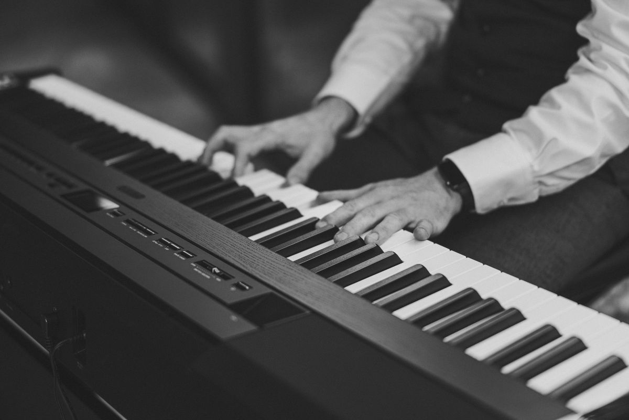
How far is the black piano key at (x=464, y=318) from me, looking through this camera in feet? Tell me briefly.
Answer: Roughly 3.3 feet from the viewpoint.
Between the shirt cuff at (x=496, y=172) and the black piano key at (x=464, y=318), how far is it in feet? Tell me briefly.
Answer: About 1.1 feet, straight-line.
What's farther from the viewpoint: point (x=477, y=32) or the shirt cuff at (x=496, y=172)? Tell me briefly.
Answer: Point (x=477, y=32).
Guess how far point (x=313, y=123) is from the lens. Answer in feet. Tell me briefly.
Answer: Maybe 5.0 feet.
